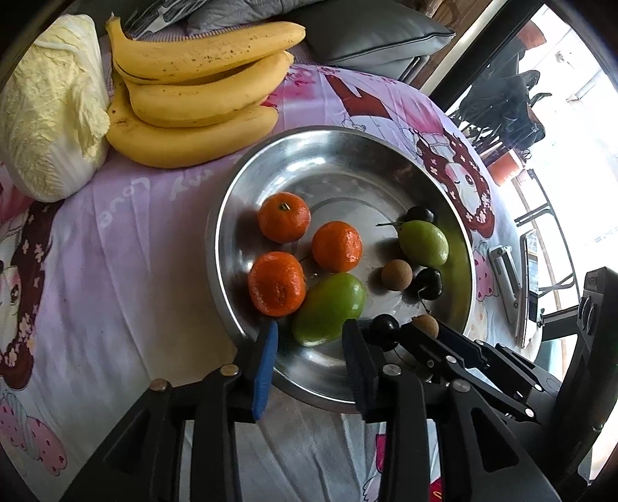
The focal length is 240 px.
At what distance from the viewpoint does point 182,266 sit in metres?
0.151

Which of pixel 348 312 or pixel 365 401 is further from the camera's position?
pixel 348 312

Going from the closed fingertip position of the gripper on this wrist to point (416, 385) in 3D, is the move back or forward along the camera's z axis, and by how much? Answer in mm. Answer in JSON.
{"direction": "back", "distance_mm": 65}

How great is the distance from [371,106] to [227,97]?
22.9 cm

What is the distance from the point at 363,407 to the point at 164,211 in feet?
0.599

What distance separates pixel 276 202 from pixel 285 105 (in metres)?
0.164

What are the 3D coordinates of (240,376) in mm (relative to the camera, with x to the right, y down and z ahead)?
(-23, 38, 72)

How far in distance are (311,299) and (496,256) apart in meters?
0.286

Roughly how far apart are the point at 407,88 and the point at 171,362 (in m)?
0.563

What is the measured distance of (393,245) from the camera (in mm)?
209

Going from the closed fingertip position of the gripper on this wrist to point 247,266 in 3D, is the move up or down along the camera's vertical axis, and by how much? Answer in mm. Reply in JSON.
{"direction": "up", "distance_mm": 34}

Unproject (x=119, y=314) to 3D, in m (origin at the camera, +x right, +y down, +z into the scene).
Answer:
(-0.133, 0.034, 0.127)

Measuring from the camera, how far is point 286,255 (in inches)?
5.68

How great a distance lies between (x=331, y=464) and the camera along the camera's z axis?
0.131 meters

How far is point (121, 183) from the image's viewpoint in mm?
148

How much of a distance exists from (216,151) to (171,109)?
0.195 feet

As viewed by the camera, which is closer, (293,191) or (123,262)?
(123,262)

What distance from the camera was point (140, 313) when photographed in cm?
13.2

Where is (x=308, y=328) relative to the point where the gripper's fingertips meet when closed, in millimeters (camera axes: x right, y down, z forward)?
(0, 4, 12)

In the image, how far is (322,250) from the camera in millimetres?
160

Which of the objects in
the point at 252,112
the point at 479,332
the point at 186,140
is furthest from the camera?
the point at 479,332

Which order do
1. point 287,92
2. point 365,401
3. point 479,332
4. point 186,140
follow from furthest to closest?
point 287,92
point 479,332
point 186,140
point 365,401

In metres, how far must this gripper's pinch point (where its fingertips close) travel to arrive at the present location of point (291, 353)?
0.033

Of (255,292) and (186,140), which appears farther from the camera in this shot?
(186,140)

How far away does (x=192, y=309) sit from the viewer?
0.475 ft

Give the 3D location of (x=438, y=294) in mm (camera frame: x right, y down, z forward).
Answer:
(116, 25, 187)

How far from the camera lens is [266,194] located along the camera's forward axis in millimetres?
179
